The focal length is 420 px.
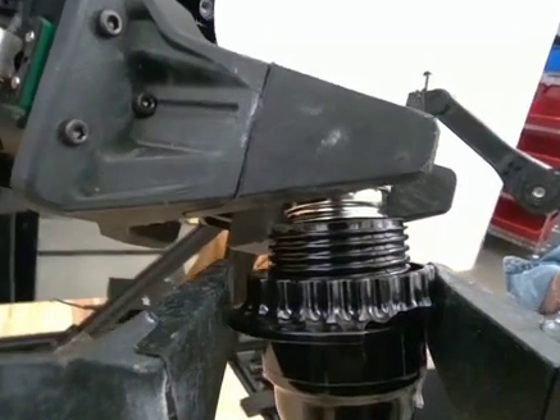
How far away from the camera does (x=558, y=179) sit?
0.492 meters

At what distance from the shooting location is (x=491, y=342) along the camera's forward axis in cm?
7.1

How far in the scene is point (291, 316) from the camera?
8.7cm

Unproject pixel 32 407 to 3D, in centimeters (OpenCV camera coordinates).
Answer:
(-2.1, 1.7, 3.6)

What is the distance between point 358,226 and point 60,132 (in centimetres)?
6.4

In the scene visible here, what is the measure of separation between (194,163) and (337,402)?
5.9 centimetres

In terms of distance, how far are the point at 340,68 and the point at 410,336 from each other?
791 millimetres

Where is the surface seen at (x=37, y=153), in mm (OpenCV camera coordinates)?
(-47, -11, 81)

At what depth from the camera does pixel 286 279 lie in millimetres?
90

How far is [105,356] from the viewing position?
0.058 meters

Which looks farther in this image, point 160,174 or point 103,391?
point 160,174

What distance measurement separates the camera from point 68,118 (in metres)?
0.082

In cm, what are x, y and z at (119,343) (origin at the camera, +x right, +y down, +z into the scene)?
(-2.4, 2.0, 6.2)

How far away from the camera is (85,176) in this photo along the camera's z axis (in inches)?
3.26

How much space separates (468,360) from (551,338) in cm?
1.9

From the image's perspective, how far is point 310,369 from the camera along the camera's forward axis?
0.087 meters

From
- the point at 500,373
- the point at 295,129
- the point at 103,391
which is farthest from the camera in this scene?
the point at 295,129

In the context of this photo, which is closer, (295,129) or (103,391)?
(103,391)

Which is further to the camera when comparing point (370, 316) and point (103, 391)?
point (370, 316)

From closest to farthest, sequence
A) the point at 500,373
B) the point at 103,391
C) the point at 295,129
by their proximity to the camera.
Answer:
the point at 103,391 < the point at 500,373 < the point at 295,129

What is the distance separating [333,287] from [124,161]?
50mm

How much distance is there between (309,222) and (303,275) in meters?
0.012

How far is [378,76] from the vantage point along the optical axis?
87.1 centimetres
